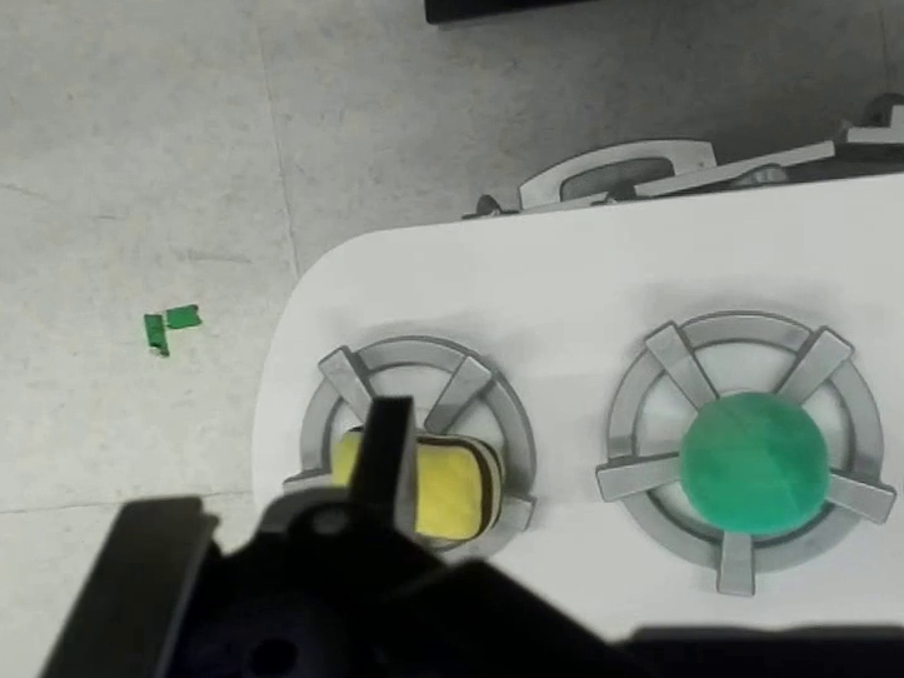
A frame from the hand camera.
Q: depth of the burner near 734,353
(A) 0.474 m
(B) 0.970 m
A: A
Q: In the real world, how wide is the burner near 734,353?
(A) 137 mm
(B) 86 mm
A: A
